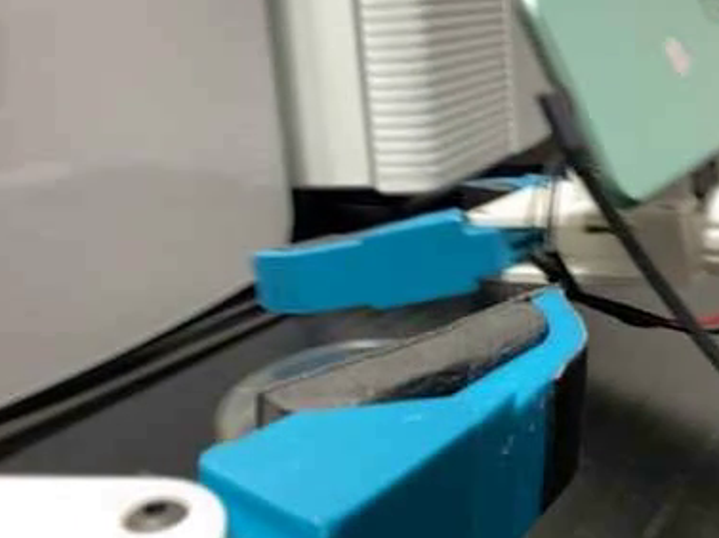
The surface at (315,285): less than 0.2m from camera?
nope
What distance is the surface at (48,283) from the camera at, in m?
I'd estimate 0.365m.
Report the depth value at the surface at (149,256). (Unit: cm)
Close to 40.3cm.
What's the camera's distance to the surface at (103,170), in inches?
It's 14.9in away.
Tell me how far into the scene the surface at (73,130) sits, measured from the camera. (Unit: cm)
It's roughly 36.7cm from the lens.
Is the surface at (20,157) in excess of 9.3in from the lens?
yep
